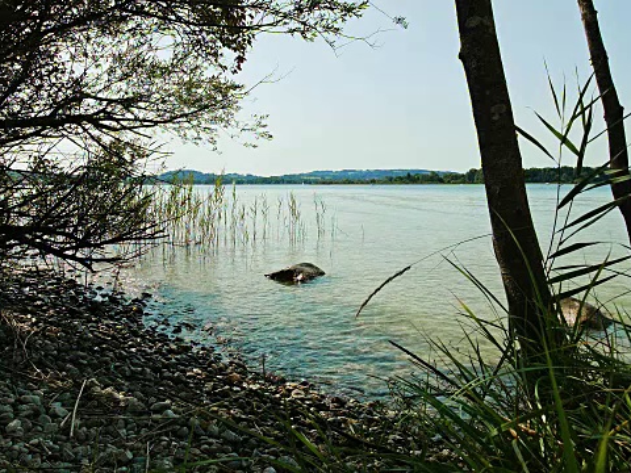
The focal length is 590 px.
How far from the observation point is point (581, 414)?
191cm

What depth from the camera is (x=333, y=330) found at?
8138mm

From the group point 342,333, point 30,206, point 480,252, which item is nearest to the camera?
point 30,206

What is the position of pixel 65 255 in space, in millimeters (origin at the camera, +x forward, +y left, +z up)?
(4706, 2036, -156)

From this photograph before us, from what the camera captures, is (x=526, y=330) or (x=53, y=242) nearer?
(x=526, y=330)

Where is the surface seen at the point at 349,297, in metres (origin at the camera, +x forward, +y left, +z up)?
(10.41, -0.58, -1.07)

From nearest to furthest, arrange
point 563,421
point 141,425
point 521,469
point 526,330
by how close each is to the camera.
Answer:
point 563,421, point 521,469, point 526,330, point 141,425

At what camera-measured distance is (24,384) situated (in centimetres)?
395

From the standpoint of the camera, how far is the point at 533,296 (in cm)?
262

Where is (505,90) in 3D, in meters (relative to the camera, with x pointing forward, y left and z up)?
(2.77, -0.87, 0.67)

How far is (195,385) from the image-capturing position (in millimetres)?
5272

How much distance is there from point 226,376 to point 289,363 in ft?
3.43

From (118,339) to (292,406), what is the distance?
2.52m

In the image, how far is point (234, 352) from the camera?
274 inches

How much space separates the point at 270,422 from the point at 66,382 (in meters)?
1.51

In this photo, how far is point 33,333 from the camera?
505 centimetres

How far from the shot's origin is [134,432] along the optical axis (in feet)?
11.9

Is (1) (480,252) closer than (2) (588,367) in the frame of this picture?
No

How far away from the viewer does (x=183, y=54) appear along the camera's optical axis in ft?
18.9

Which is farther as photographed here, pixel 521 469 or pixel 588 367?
pixel 588 367

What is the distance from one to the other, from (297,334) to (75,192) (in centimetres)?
398

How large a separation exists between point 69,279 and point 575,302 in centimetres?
753

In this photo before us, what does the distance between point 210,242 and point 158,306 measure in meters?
6.99
